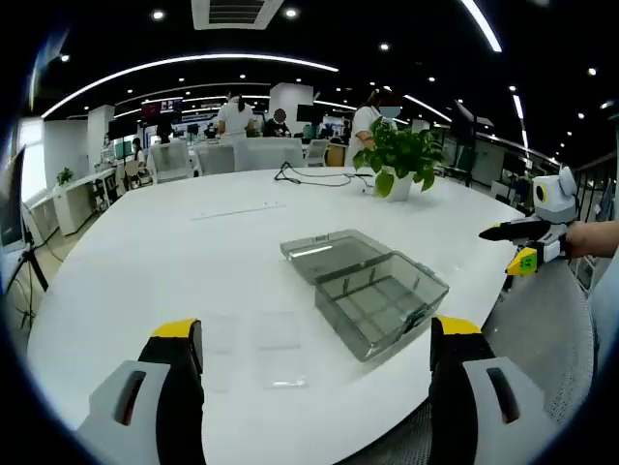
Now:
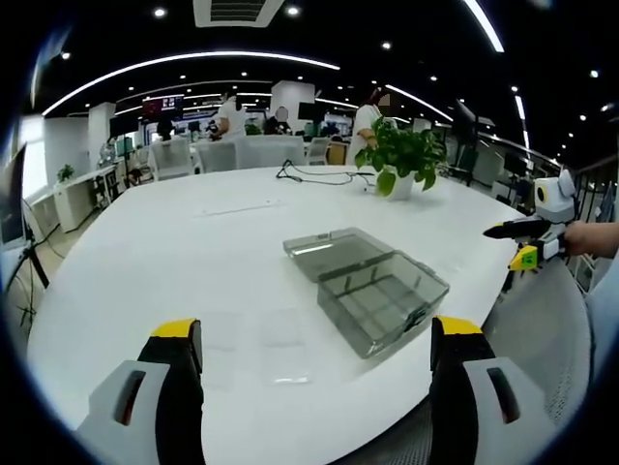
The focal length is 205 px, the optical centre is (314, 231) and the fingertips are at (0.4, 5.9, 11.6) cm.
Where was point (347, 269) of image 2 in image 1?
[345, 271]
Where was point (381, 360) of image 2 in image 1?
[380, 363]
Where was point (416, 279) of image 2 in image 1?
[415, 280]
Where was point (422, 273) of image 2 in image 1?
[421, 274]
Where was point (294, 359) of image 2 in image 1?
[291, 362]
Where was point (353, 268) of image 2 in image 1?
[351, 270]
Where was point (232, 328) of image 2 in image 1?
[229, 331]
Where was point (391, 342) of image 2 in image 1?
[389, 344]
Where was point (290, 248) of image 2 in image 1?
[288, 250]
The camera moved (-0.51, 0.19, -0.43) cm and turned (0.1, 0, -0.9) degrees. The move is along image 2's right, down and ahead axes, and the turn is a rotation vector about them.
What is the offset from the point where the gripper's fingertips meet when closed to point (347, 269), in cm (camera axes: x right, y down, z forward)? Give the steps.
Same point in image 1: (345, 271)
Lens distortion: small
Without the rotation = (345, 271) rotated by (-0.1, 0, 0.9) degrees = (344, 272)
Shift in x = 344 − 347 = -3 px, too small to triangulate
Depth by eye ≈ 28.2 cm
Right of the camera ≈ 4.7 cm
Down from the camera ≈ 5.4 cm
From the fingertips = (right, down, depth) − fingertips = (4.7, 5.4, 28.2) − (0.4, 5.9, 11.6) = (4.3, -0.5, 16.6) cm
Between the fingers? no
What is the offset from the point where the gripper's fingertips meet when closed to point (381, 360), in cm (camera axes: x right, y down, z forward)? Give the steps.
Same point in image 1: (380, 363)
Lens distortion: too large to triangulate
Depth by eye ≈ 19.3 cm
Right of the camera ≈ 7.8 cm
Down from the camera ≈ 15.0 cm
From the fingertips = (right, down, depth) − fingertips = (7.8, 15.0, 19.3) − (0.4, 5.9, 11.6) = (7.4, 9.1, 7.7) cm
Between the fingers? no
